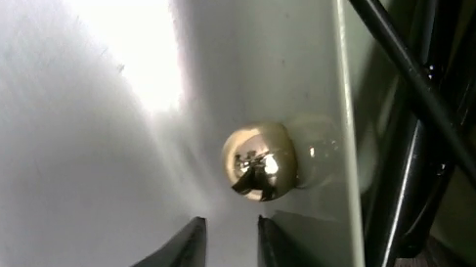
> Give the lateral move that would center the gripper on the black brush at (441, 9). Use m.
0.078 m right
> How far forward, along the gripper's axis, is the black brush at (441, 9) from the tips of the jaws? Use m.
0.059 m
